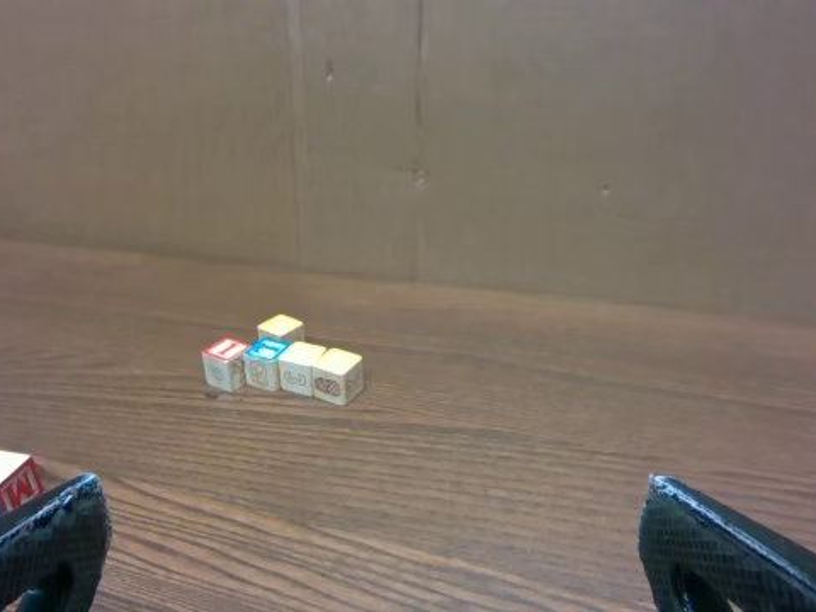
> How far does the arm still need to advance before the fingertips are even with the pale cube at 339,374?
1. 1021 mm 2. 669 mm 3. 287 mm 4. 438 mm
3
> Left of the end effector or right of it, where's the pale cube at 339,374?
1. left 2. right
1
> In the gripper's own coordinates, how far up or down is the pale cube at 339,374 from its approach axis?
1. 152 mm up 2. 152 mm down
2
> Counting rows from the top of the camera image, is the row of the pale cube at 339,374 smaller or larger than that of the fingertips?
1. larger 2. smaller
2
